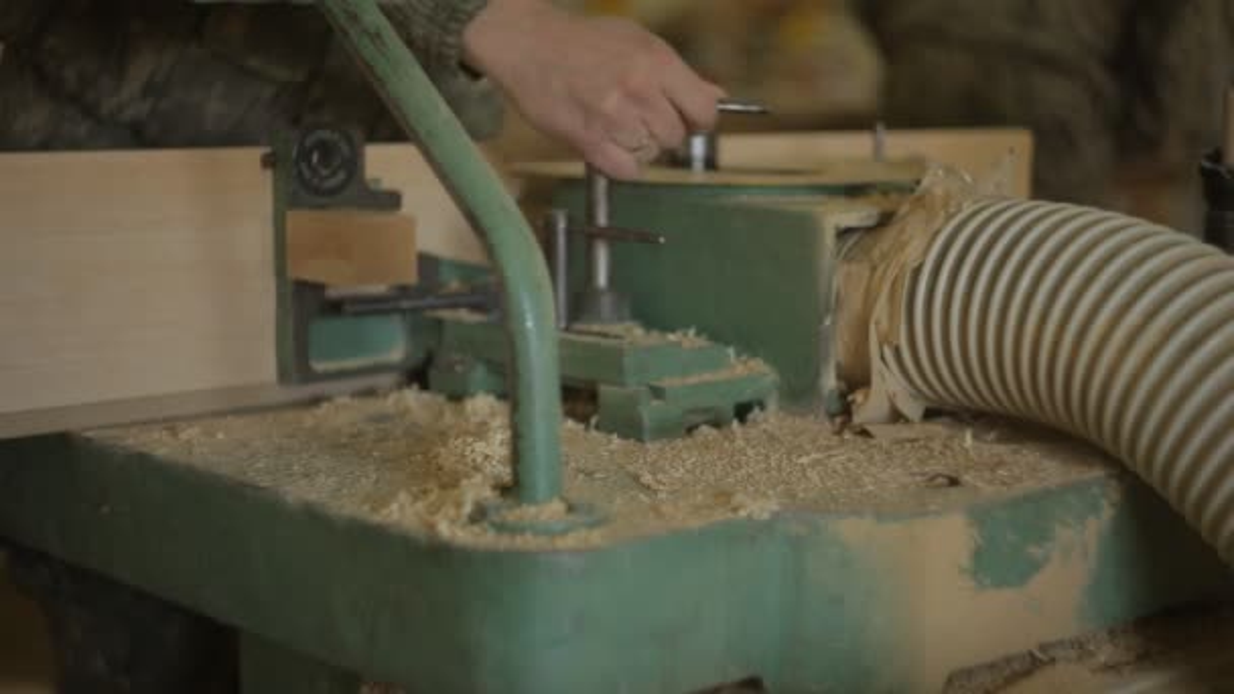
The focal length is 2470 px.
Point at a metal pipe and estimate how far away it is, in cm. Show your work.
Location: (597, 224)
Edge pixels: (593, 167), (601, 291)
Size in pixels = sqrt((601 - 593)^2 + (291 - 167)^2) = 124 px
Actual size ≈ 7.7 cm
Depth = focal length * actual size / size in pixels = 2470 * 7.7 / 124 = 153.4 cm
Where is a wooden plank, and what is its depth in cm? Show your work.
Location: (932, 145)
Edge pixels: (721, 145), (1030, 157)
Size in pixels = sqrt((1030 - 721)^2 + (157 - 145)^2) = 309 px
Actual size ≈ 24.2 cm
Depth = focal length * actual size / size in pixels = 2470 * 24.2 / 309 = 193.4 cm
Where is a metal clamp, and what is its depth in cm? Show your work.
Location: (597, 256)
Edge pixels: (589, 321), (593, 167)
Size in pixels = sqrt((593 - 589)^2 + (321 - 167)^2) = 154 px
Actual size ≈ 9.5 cm
Depth = focal length * actual size / size in pixels = 2470 * 9.5 / 154 = 152.4 cm
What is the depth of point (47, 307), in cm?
144.6
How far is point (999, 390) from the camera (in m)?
1.408
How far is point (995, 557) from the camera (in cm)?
128.6
